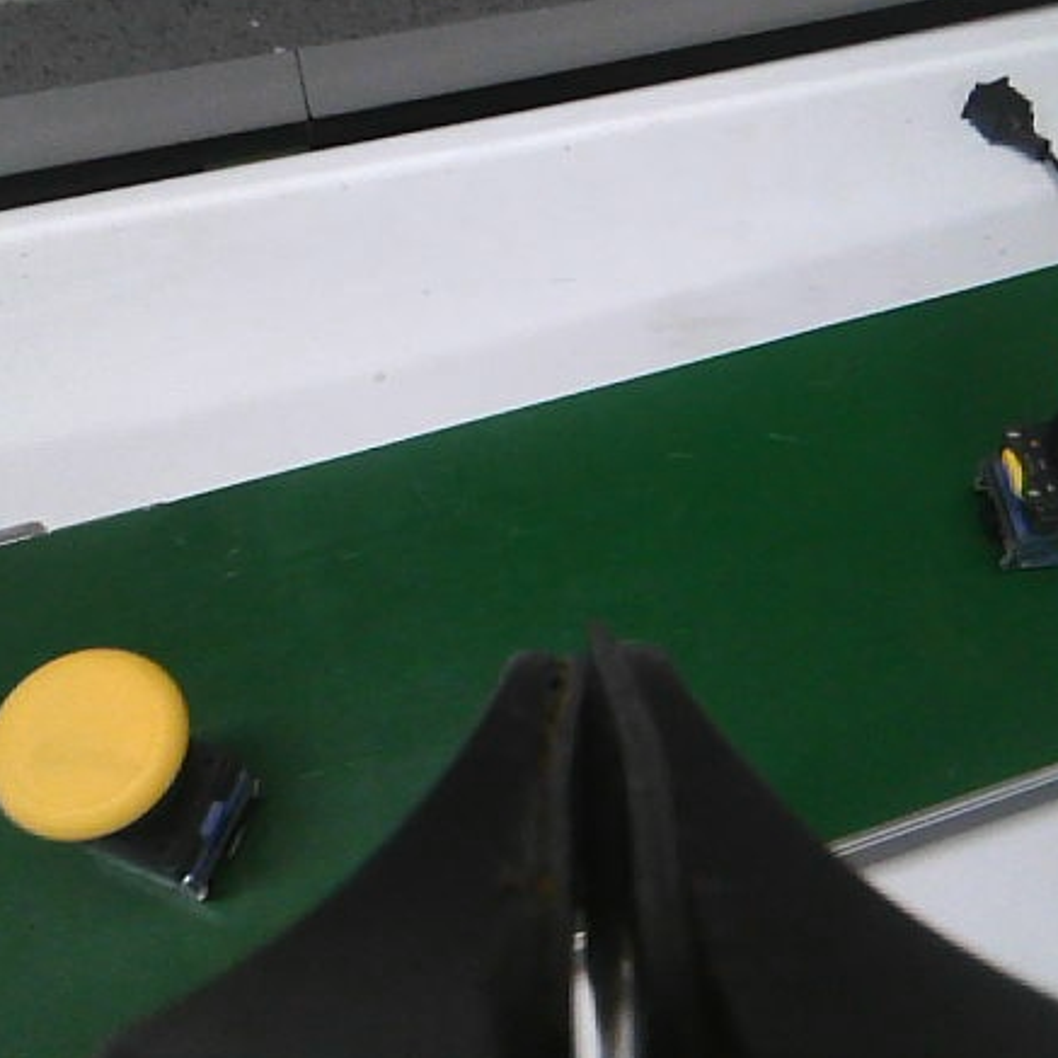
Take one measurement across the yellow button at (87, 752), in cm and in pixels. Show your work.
True span: about 3.8 cm
Endpoints: (87, 650), (87, 838)
Apparent span = 838 - 650 = 188 px
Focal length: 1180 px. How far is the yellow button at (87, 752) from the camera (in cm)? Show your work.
Depth = focal length * true span / apparent span = 1180 * 3.8 / 188 = 23.9 cm
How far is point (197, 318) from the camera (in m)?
0.453
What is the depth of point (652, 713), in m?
0.102
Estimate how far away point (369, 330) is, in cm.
45.3
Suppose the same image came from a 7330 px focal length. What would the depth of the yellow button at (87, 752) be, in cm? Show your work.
Depth = focal length * true span / apparent span = 7330 * 3.8 / 188 = 148.2 cm
